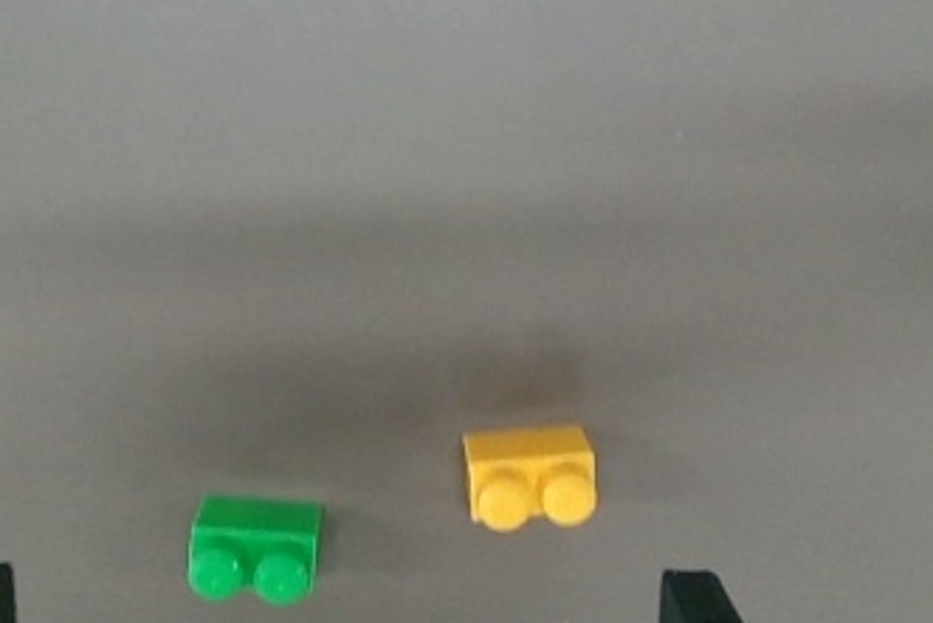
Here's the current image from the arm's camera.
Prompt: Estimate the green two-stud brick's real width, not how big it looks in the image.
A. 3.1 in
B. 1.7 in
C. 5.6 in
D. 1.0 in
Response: B

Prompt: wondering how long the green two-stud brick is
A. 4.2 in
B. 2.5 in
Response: B

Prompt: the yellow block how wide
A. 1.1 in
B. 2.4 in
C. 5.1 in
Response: B

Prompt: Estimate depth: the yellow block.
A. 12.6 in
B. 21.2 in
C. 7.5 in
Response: B

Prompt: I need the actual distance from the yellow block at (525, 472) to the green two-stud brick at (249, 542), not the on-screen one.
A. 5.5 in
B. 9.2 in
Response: A

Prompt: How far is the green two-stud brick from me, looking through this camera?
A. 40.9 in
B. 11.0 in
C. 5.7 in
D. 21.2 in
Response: D

